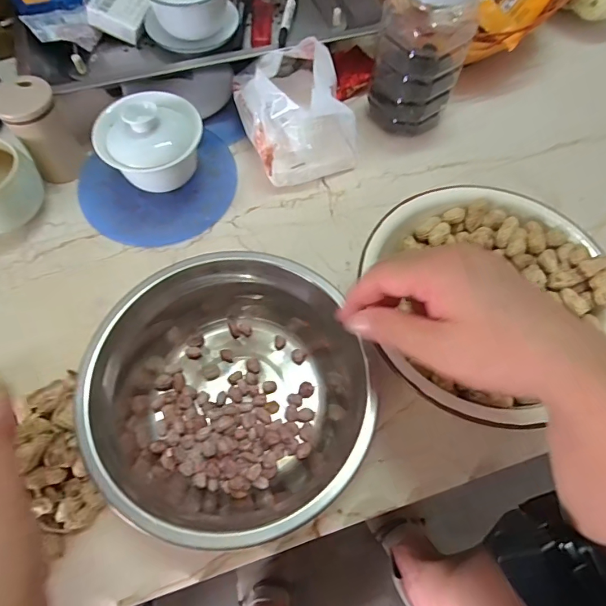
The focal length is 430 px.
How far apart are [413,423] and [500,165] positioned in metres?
0.30

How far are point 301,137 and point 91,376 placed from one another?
0.883 feet

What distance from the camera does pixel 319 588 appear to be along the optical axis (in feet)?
2.23

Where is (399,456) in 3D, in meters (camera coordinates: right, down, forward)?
(0.073, 0.115, 0.325)

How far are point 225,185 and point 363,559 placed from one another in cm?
61.4

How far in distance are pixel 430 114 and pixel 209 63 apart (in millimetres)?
246

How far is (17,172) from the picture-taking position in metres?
0.38

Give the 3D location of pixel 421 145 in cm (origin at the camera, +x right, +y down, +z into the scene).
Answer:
(12.9, -17.1, 46.8)

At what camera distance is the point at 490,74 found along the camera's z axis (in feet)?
1.79

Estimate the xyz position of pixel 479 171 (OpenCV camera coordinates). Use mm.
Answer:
(185, -137, 452)

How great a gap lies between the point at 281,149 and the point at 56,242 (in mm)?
229

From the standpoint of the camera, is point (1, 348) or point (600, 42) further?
point (600, 42)

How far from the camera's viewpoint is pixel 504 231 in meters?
0.36

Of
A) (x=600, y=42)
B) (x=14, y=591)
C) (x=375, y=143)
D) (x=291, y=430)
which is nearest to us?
(x=14, y=591)

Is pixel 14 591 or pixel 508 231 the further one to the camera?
pixel 508 231

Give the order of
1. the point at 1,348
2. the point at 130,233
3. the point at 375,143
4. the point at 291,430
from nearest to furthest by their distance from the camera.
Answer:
the point at 291,430 → the point at 1,348 → the point at 130,233 → the point at 375,143

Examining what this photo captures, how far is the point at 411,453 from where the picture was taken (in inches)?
12.84

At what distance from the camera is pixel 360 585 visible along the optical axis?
68.2 centimetres

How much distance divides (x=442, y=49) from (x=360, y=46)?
0.502 feet

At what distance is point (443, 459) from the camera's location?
32.6cm

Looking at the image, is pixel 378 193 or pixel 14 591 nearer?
pixel 14 591

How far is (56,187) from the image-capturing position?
0.43 meters

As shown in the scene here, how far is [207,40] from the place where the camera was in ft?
1.50
